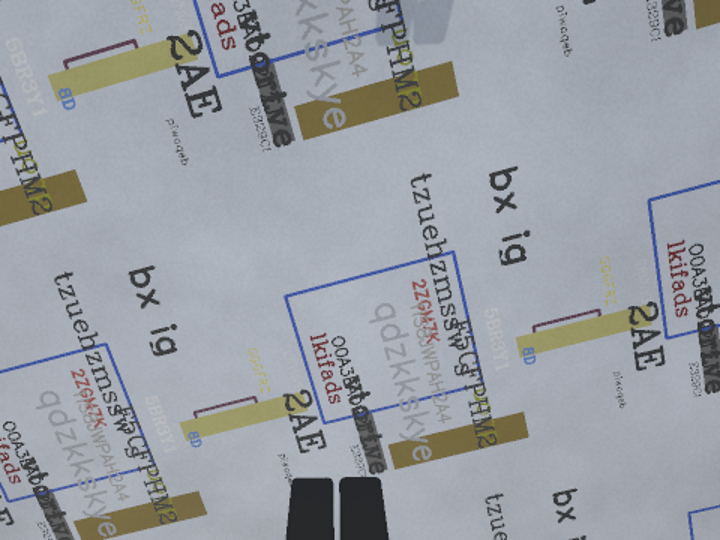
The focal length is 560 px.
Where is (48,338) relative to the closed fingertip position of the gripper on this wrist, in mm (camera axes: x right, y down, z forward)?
(-85, -25, 53)

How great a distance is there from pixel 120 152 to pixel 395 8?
0.262 feet

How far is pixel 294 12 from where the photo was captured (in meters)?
0.14

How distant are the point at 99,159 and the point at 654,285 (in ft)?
0.52

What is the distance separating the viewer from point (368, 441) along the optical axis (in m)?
0.17

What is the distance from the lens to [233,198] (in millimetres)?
150

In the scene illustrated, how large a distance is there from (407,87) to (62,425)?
140 mm

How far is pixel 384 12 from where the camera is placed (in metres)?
0.14

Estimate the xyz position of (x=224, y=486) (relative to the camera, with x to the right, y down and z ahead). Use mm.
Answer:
(-42, 67, 173)

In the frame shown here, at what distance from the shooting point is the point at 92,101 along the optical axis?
5.58 inches

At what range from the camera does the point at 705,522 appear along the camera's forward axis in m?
0.19

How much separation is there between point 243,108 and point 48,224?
2.46 inches

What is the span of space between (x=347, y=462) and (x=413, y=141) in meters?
0.10

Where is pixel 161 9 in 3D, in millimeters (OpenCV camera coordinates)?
(-50, -65, 137)

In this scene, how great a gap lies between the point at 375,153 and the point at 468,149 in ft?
0.08

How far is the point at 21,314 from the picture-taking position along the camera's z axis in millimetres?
155

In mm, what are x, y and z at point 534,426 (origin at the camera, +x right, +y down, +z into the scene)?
(53, 47, 174)

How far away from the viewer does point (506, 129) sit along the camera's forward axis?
151 millimetres

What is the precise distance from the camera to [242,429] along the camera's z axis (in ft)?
0.55
